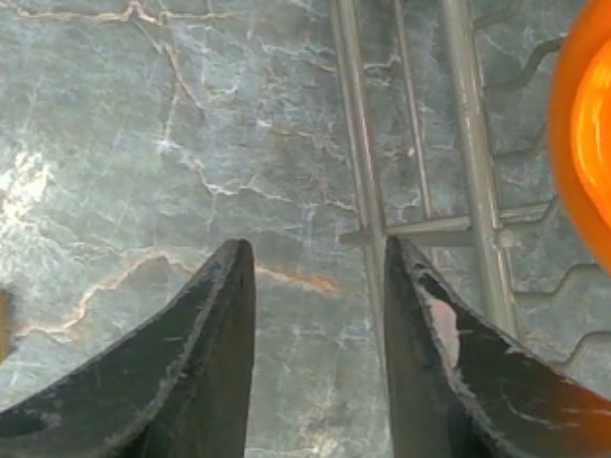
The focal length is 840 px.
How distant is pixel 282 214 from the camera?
33.1 cm

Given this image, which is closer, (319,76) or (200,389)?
(200,389)

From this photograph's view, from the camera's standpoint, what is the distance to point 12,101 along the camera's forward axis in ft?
1.012

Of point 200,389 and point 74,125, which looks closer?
point 200,389

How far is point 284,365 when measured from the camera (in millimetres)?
331

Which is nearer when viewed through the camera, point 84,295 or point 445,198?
point 84,295

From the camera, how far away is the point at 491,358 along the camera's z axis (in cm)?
9.3

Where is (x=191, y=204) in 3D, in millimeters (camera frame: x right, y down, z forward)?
(-44, -10, 323)

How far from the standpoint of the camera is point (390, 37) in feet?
1.120

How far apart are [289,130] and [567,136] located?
0.527ft

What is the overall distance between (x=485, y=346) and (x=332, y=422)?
0.812ft

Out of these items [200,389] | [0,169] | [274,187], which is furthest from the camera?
[274,187]

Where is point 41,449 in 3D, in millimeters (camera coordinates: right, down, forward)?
(-21, 17, 68)

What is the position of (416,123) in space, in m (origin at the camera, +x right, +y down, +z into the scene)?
(0.046, -0.044, 0.342)

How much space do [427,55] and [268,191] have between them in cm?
8.9

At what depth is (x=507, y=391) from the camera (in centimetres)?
8.3

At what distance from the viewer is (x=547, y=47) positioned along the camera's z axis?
0.356 m

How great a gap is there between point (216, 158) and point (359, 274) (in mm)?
74

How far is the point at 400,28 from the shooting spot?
0.340m

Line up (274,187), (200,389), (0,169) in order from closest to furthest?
1. (200,389)
2. (0,169)
3. (274,187)

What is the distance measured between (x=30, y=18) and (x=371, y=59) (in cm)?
13.3

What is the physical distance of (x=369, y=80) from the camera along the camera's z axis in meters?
0.339
